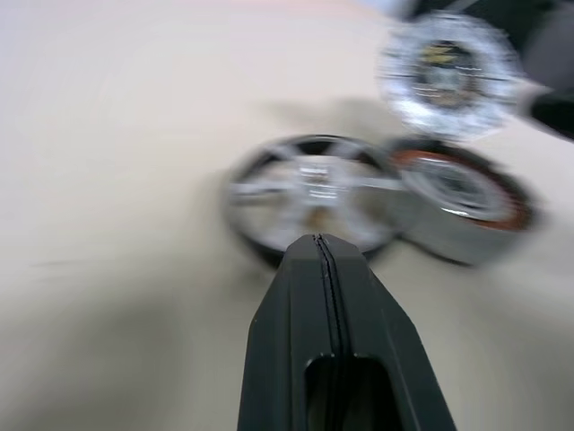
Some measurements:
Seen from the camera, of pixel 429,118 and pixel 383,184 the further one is pixel 429,118.
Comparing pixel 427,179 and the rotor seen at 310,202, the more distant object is pixel 427,179.
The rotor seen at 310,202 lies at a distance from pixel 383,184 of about 1.7in.
